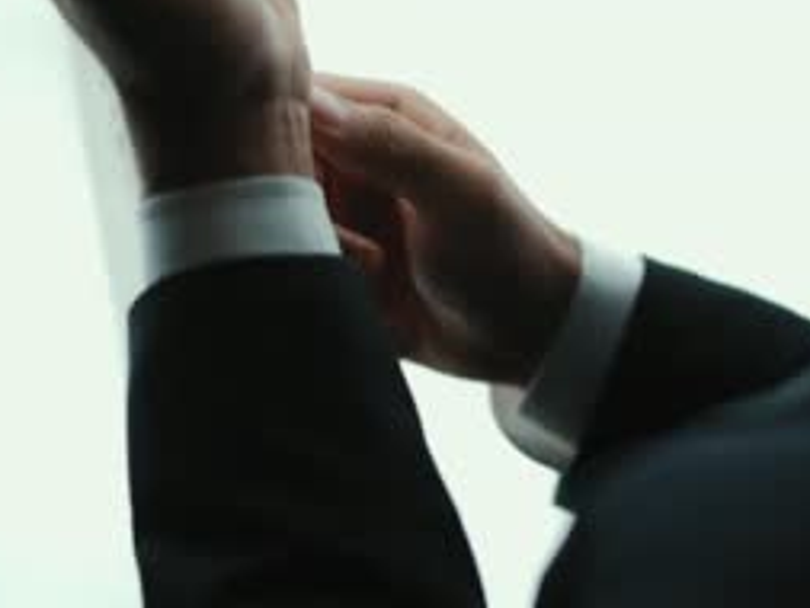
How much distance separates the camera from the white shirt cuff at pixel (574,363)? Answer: ~46.6 inches
